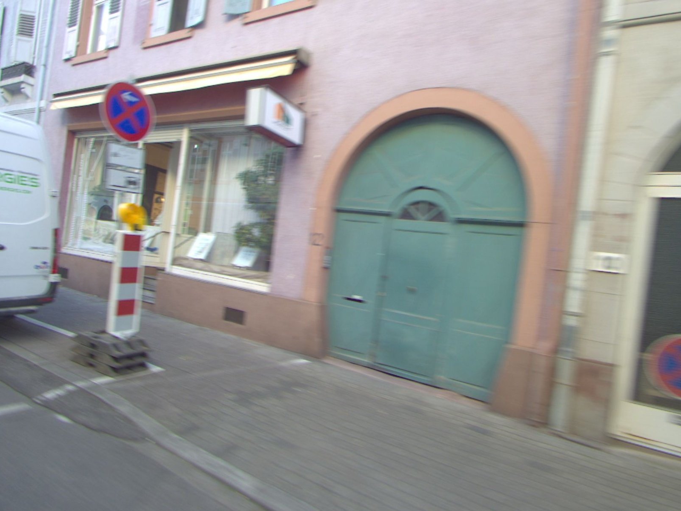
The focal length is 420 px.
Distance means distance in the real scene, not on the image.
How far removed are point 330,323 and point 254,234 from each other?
257 cm

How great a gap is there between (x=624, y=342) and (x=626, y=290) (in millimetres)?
510

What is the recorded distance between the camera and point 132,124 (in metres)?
4.43

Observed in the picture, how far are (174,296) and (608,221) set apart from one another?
6.46 metres

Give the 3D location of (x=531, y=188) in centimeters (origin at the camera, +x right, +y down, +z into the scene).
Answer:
(210, -71, 468)

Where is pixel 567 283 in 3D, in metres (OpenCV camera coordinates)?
(2.32, 0.28, 4.33)

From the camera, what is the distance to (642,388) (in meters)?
4.19

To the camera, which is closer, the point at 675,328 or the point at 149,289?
the point at 149,289

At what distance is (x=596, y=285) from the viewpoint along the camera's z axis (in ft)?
13.9

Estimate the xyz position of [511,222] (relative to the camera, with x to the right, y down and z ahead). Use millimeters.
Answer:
(1938, -356, 4810)

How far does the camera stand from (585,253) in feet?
13.8

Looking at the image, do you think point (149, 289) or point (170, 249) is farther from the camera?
point (170, 249)

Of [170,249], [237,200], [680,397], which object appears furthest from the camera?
[170,249]

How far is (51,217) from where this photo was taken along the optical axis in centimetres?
517

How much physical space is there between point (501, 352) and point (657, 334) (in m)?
1.46

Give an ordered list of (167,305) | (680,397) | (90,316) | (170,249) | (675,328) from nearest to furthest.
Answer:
1. (680,397)
2. (90,316)
3. (167,305)
4. (170,249)
5. (675,328)

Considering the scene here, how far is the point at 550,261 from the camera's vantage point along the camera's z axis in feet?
14.6

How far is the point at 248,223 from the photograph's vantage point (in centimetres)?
776

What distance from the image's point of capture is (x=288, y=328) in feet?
19.7

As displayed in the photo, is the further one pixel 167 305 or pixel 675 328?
pixel 675 328

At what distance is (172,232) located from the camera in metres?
9.15

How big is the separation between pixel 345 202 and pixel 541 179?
2.51 metres

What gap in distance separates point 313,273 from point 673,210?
4120 mm
